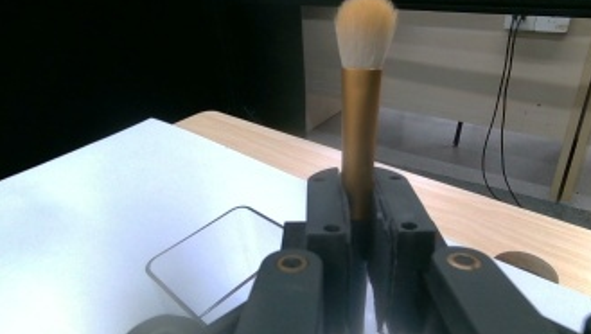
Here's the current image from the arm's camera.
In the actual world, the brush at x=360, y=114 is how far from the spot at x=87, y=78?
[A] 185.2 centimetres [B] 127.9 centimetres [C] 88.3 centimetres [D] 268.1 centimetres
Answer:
[B] 127.9 centimetres
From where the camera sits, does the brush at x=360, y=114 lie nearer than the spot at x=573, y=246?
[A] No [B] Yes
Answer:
[B] Yes
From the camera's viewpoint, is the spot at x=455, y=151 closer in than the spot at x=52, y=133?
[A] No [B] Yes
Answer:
[A] No
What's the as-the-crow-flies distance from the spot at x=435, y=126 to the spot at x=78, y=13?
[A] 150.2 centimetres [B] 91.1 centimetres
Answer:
[A] 150.2 centimetres
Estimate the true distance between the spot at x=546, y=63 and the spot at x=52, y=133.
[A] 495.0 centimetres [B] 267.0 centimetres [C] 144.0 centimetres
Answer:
[C] 144.0 centimetres
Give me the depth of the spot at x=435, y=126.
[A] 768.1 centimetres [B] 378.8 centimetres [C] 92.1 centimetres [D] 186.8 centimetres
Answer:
[D] 186.8 centimetres
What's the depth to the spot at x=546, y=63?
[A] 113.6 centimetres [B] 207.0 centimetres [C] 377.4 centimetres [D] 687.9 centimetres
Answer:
[A] 113.6 centimetres
